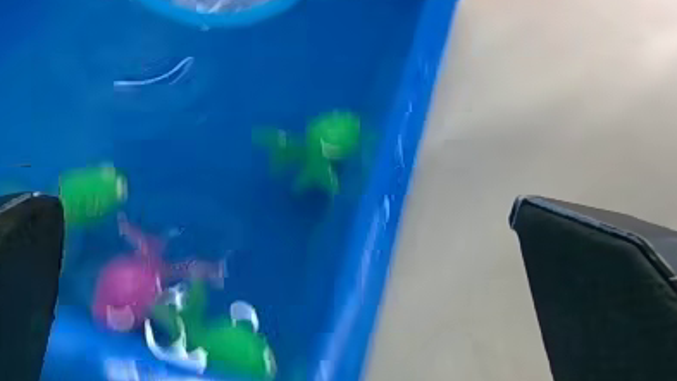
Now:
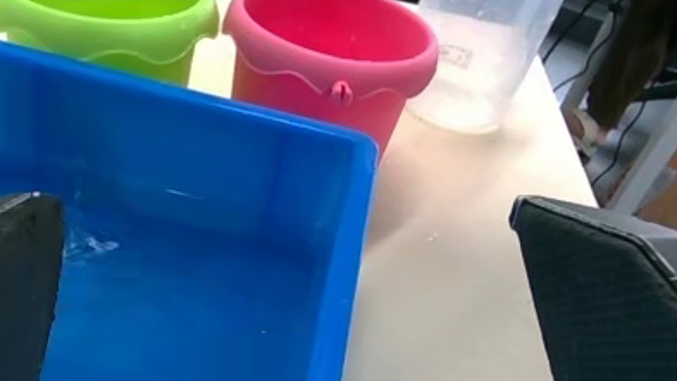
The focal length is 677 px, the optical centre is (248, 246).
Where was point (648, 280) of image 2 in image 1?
on the gripper
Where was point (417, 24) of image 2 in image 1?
out of view
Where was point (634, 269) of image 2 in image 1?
on the gripper
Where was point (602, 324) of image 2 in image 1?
on the gripper
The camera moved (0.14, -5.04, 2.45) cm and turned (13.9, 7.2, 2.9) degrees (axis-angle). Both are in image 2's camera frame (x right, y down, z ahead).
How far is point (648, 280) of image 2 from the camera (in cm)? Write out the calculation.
Match in image 1: it moves with the camera, so can't triangulate
Estimated depth ~ 6.9 cm
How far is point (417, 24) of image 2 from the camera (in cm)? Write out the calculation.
Match in image 1: out of view, so can't triangulate
Estimated depth ~ 37.9 cm
